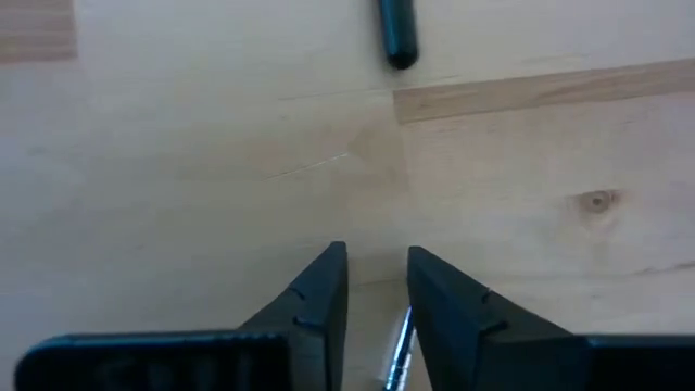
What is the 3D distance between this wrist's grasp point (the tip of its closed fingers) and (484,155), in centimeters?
4.8

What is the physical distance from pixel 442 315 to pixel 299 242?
0.147ft

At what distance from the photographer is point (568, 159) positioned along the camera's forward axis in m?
0.12

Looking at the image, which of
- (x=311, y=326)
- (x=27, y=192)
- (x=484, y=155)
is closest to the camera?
(x=311, y=326)

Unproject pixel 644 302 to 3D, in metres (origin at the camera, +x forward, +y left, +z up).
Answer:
(0.121, -0.103, -0.036)

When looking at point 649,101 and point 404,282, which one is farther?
point 649,101

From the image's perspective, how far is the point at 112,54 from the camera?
0.10 meters

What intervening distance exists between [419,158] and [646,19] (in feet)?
0.36

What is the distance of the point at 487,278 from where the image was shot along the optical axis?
4.38 inches

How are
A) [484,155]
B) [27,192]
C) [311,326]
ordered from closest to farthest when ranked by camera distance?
[311,326], [27,192], [484,155]

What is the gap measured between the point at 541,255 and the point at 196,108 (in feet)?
0.38

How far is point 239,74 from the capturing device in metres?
0.10

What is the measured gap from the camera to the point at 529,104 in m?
0.12

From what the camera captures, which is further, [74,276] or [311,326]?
[74,276]

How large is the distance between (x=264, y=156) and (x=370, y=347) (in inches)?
2.50

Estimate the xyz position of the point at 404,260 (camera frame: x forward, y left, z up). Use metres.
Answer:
(0.107, -0.016, -0.019)

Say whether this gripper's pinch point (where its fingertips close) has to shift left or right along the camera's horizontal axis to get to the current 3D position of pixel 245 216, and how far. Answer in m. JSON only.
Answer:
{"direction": "left", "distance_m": 0.040}

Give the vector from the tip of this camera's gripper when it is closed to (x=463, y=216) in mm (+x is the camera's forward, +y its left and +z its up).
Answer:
(2, -26, 13)

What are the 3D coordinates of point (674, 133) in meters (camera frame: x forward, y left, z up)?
(0.131, -0.122, 0.025)

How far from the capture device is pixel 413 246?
0.10m

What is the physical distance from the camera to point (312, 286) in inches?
2.97

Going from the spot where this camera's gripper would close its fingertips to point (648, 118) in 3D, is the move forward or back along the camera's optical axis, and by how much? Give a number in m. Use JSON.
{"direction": "forward", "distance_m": 0.020}

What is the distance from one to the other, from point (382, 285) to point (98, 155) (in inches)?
3.42

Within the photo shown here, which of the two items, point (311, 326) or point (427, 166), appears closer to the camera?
point (311, 326)

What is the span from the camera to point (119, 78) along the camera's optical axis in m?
0.10

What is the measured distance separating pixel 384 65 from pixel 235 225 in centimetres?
6.7

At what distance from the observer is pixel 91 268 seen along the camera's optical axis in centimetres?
9.1
